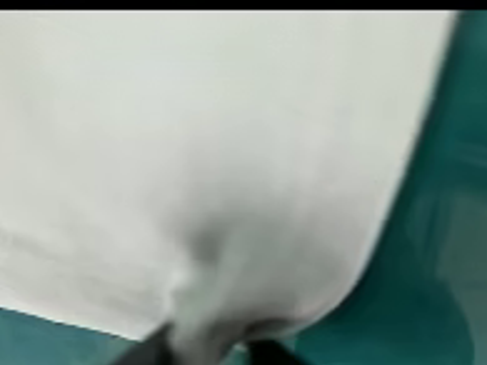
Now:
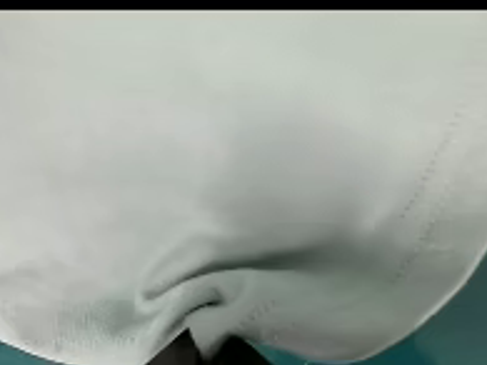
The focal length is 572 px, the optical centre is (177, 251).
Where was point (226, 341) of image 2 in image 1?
on the gripper
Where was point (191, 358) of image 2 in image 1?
on the gripper
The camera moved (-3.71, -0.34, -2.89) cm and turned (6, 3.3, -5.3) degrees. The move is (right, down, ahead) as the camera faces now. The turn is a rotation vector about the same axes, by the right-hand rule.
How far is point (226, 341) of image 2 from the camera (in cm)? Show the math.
Same point in image 1: it moves with the camera, so can't triangulate
Estimated depth ≈ 15.0 cm
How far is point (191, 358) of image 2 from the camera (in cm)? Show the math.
Same point in image 1: it moves with the camera, so can't triangulate
Estimated depth ≈ 13.9 cm
